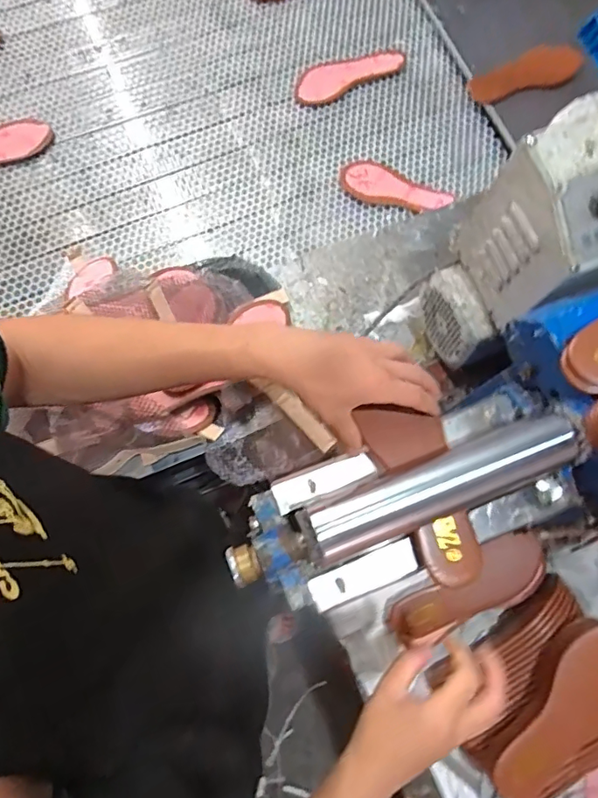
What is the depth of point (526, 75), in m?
0.937
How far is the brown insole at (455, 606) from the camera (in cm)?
67.5
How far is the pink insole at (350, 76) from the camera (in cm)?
97.3
